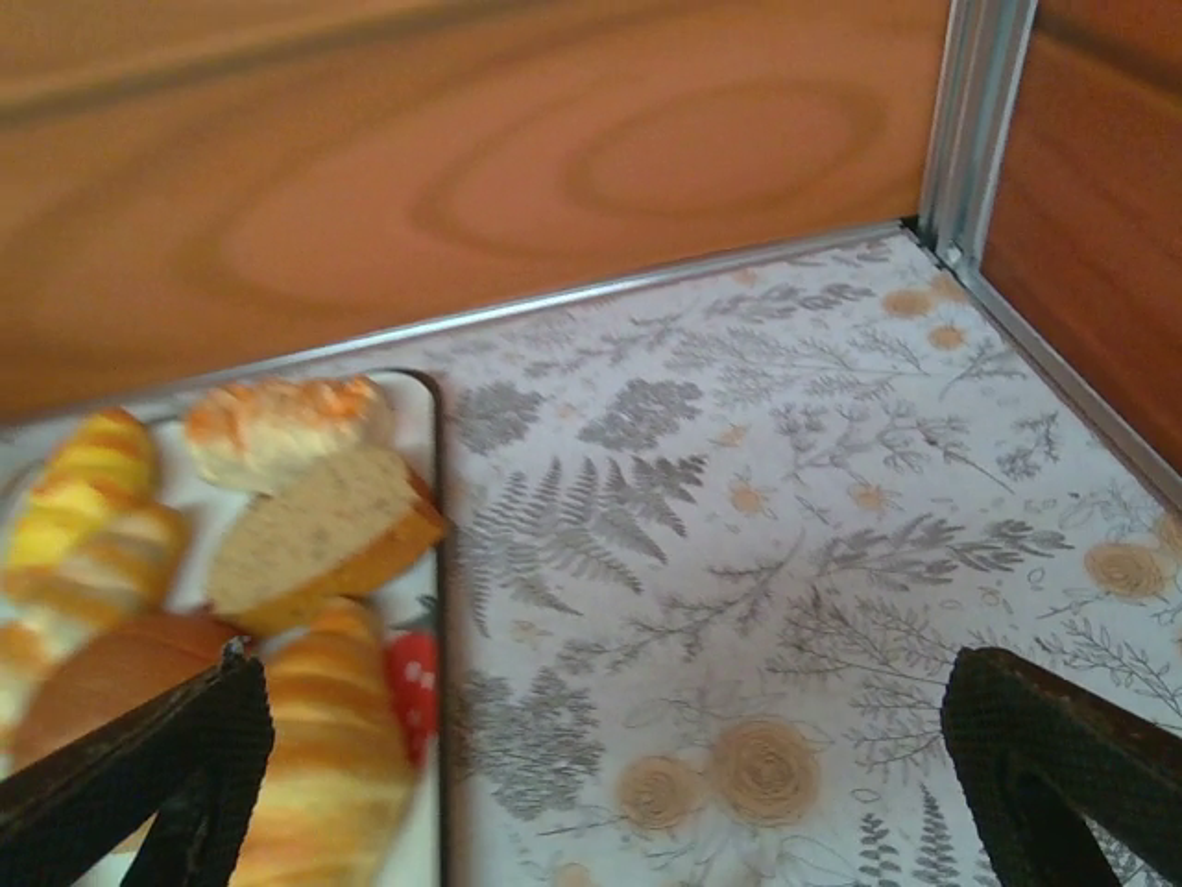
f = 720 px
To sit in the horizontal centre of the image, should the toast slice move right or left?

right

Regarding the picture, is the croissant down or up from the toast slice?

down

